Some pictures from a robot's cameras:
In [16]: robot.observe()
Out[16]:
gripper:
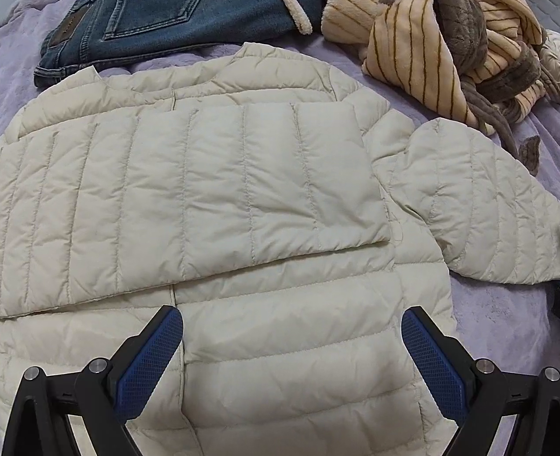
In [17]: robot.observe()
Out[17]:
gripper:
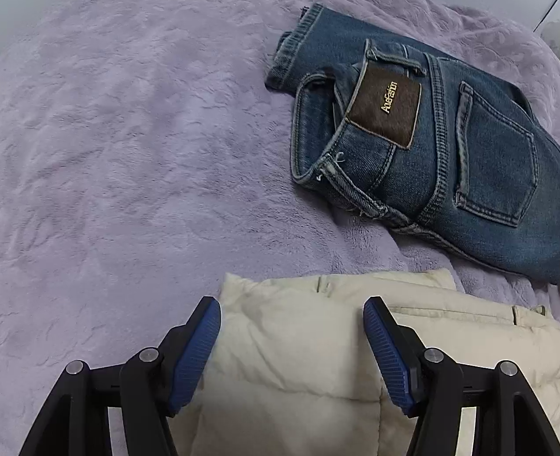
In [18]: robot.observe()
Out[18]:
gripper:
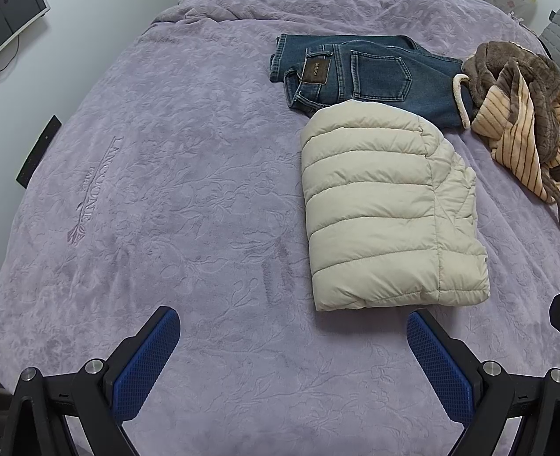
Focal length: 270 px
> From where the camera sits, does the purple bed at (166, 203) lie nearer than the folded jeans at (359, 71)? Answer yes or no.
yes
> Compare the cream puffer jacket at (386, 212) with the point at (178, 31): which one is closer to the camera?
the cream puffer jacket at (386, 212)
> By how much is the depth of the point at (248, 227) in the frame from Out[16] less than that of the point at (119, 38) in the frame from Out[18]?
69.3 centimeters
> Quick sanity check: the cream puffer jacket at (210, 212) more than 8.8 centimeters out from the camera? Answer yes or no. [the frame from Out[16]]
yes
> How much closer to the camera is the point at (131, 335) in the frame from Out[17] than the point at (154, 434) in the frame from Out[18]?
12.9 centimeters
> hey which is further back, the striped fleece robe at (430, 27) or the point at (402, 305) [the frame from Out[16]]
the striped fleece robe at (430, 27)
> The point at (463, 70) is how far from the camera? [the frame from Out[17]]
19.6 centimeters
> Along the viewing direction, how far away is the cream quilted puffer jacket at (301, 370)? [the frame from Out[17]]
10.6 centimeters
